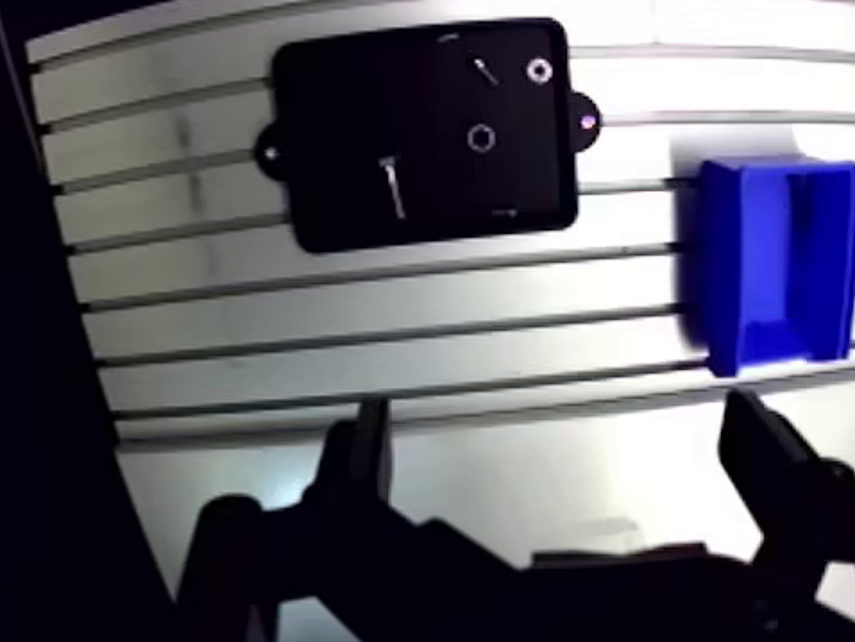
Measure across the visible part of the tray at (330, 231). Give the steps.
True size: about 24.1 cm
Edges: (255, 152), (598, 116)
Apparent size = sqrt((598 - 255)^2 + (152 - 116)^2) = 345 px
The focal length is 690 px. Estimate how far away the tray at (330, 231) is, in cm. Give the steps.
Depth = focal length * true size / apparent size = 690 * 24.1 / 345 = 48.2 cm
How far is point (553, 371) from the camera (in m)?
0.535
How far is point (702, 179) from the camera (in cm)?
47.3
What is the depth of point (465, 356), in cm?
52.9
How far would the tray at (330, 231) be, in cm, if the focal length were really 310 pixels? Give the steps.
Depth = focal length * true size / apparent size = 310 * 24.1 / 345 = 21.7 cm
